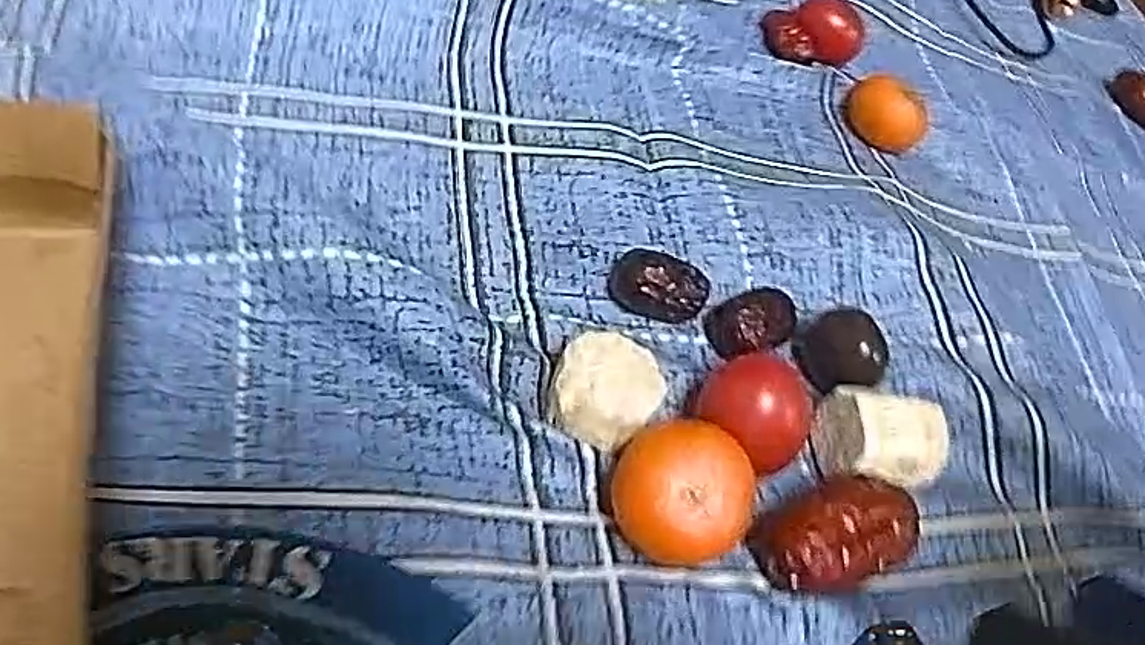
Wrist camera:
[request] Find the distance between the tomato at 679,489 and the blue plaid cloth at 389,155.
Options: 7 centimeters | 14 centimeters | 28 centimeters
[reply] 14 centimeters
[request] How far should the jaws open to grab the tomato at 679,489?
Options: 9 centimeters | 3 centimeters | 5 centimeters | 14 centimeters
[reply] 3 centimeters
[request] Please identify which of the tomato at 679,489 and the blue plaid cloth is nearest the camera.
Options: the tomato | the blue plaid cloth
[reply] the tomato
